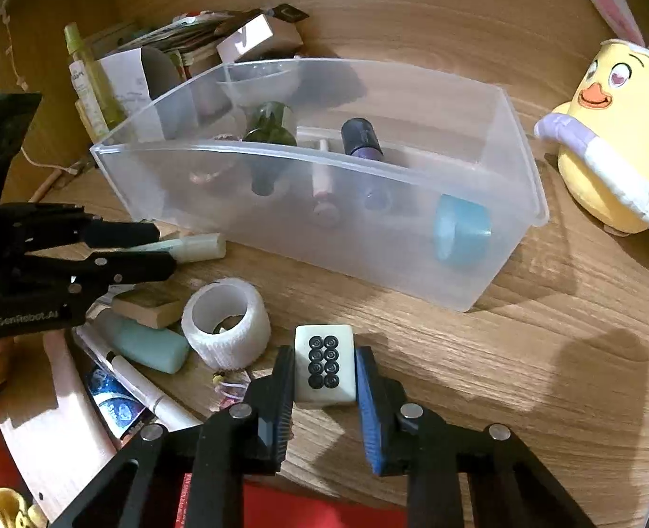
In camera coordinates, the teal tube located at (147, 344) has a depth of twelve centimetres.
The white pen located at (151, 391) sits eleven centimetres from the camera.
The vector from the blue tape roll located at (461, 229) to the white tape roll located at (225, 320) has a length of twelve centimetres.
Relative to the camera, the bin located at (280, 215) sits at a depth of fourteen centimetres.
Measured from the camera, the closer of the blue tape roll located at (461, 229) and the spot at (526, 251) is the blue tape roll located at (461, 229).
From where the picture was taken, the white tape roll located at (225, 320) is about fourteen centimetres away.
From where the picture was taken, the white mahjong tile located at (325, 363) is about eleven centimetres away.
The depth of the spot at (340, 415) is eleven centimetres.
